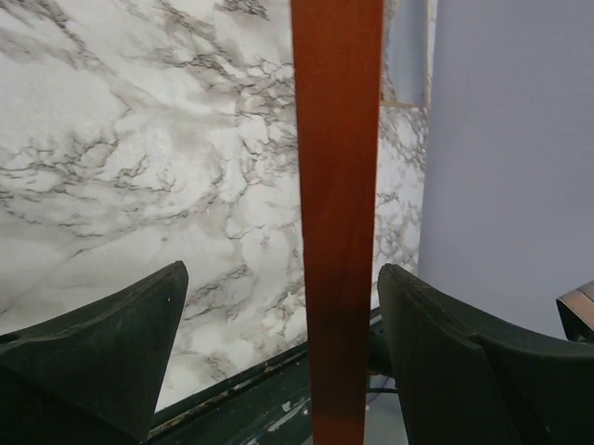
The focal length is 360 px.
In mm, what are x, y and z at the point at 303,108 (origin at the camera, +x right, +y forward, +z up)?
(1, 78, 25)

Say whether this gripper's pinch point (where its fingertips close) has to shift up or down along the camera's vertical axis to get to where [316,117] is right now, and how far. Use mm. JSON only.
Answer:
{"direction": "up", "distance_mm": 43}

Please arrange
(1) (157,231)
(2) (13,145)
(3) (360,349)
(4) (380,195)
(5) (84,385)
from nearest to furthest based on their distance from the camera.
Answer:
(5) (84,385) < (3) (360,349) < (2) (13,145) < (1) (157,231) < (4) (380,195)

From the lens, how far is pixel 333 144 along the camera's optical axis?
81 millimetres

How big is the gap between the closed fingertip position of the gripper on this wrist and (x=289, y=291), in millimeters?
307

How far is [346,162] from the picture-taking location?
83 millimetres

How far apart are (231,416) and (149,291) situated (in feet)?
1.09

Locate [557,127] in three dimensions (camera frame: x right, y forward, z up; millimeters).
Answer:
(504, 703, 195)

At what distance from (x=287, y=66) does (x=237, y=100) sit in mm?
93

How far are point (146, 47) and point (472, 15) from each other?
2.556 feet

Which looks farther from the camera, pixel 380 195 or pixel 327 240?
pixel 380 195

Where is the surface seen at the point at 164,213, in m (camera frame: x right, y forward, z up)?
(-0.112, 0.301, 0.011)

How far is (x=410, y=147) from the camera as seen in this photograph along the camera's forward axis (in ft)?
2.45

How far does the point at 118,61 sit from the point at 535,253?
79.4 centimetres

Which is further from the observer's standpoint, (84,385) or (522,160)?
(522,160)

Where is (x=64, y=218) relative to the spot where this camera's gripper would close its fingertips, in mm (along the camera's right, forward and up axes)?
(-150, 90, 25)

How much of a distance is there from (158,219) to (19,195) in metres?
0.10

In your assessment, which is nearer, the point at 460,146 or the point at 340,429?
the point at 340,429

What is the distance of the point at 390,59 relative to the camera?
0.62 metres

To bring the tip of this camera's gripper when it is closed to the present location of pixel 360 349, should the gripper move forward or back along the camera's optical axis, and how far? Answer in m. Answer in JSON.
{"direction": "back", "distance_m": 0.041}

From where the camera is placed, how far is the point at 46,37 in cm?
22.2

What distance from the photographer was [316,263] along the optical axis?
0.10 meters

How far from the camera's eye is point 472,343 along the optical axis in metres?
0.07

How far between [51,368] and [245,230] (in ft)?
1.02

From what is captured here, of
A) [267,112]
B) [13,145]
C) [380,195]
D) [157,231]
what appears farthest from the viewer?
[380,195]

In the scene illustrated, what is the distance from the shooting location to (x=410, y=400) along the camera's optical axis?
0.11m

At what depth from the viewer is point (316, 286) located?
0.330ft
